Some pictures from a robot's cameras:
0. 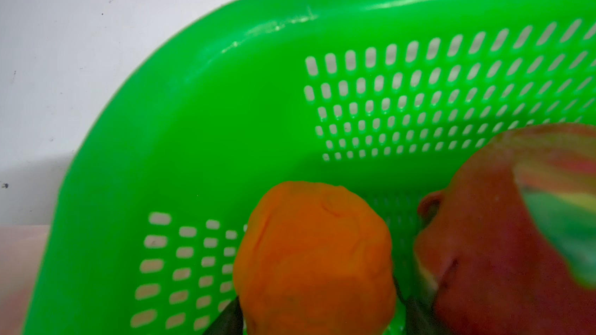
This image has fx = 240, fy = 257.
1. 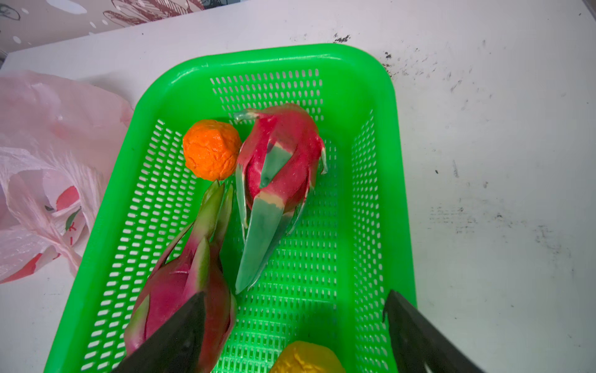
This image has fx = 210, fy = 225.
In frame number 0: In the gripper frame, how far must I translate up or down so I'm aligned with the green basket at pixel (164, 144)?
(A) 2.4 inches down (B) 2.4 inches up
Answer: B
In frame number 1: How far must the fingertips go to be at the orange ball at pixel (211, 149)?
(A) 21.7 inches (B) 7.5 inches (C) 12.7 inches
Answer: B
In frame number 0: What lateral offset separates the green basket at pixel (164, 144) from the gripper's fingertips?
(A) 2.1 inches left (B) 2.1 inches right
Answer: A
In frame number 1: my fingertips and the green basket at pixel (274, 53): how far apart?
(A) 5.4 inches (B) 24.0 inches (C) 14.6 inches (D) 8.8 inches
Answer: D
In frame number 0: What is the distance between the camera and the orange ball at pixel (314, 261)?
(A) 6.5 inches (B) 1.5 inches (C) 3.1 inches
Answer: C
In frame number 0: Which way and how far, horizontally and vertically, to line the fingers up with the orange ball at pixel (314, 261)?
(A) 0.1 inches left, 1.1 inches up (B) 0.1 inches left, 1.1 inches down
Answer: A
